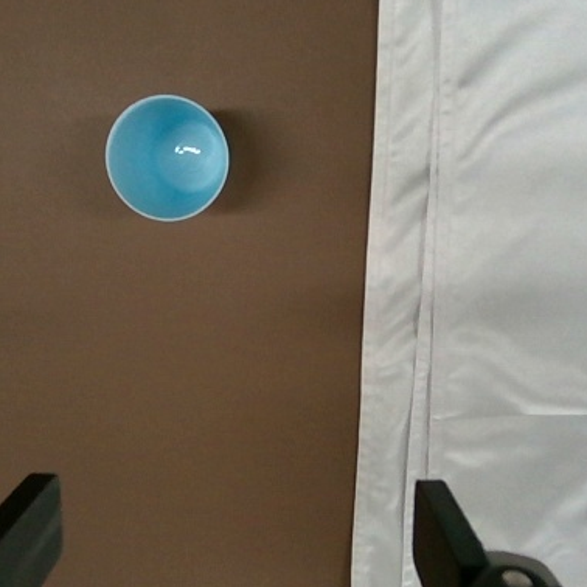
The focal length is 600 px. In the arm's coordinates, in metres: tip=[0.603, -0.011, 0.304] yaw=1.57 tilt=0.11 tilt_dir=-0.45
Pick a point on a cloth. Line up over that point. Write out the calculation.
Cloth: pixel (567, 347)
Spot straight below the gripper: (281, 287)
Error right in the image ≈ 0.222 m
Error up in the image ≈ -0.050 m
Image right, in the arm's axes = (cos(yaw), sin(yaw)) = (cos(1.57), sin(1.57)) = (0.001, 1.000)
Image up, in the arm's axes = (-sin(yaw), cos(yaw)) = (-1.000, 0.001)
Move = error right * image right + error up * image up = 0.222 * (0.001, 1.000) + (-0.050) * (-1.000, 0.001) = (0.050, 0.222) m
Goal = tip + move = (0.603, -0.011) + (0.050, 0.222) = (0.653, 0.211) m
Length of the move = sqrt(0.050^2 + 0.222^2) = 0.228 m
Lined up before moving (within 0.02 m)? 0.228 >= 0.02, so no
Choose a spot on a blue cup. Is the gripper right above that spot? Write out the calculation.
Blue cup: pixel (166, 145)
Spot straight below the gripper: (281, 287)
Error right in the image ≈ -0.083 m
Error up in the image ≈ 0.109 m
Image right, in the arm's axes = (cos(yaw), sin(yaw)) = (cos(1.57), sin(1.57)) = (0.001, 1.000)
Image up, in the arm's axes = (-sin(yaw), cos(yaw)) = (-1.000, 0.001)
Move = error right * image right + error up * image up = -0.083 * (0.001, 1.000) + 0.109 * (-1.000, 0.001) = (-0.109, -0.083) m
Goal = tip + move = (0.603, -0.011) + (-0.109, -0.083) = (0.494, -0.094) m
Length of the move = sqrt((-0.109)^2 + (-0.083)^2) = 0.137 m
Lined up (within 0.02 m)? 0.137 >= 0.02, so no
